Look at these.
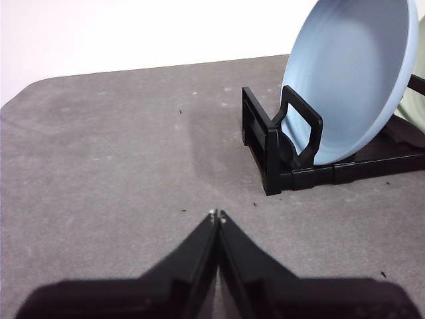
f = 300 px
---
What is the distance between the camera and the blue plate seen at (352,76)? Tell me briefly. Around 31.6cm.
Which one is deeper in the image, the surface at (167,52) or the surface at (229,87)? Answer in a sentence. The surface at (167,52) is more distant.
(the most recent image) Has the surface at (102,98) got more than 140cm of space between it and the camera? nope
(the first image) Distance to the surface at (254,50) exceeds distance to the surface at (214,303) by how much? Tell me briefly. Roughly 52.3cm farther from the camera.
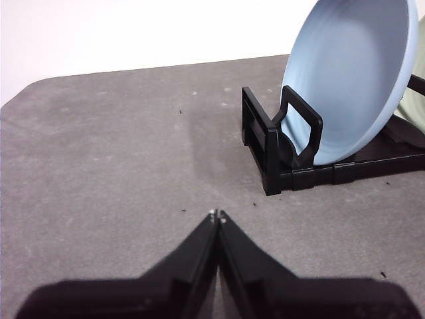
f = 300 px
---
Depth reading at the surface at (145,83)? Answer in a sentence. The depth is 63.1cm.
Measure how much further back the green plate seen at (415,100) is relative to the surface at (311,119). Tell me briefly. By about 9.3cm.
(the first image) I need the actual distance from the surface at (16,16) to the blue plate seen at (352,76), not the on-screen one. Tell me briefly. roughly 68.6cm
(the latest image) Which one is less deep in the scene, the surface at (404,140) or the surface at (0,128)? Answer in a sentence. The surface at (404,140) is closer.
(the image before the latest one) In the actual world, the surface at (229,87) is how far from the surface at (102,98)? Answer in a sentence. I'd say 24.4cm.
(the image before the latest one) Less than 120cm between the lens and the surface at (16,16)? yep
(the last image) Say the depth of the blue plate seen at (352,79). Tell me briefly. Roughly 31.4cm from the viewpoint.
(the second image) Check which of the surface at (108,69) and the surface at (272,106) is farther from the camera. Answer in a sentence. The surface at (108,69) sits farther back.
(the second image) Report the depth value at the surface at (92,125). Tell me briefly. Close to 47.7cm.
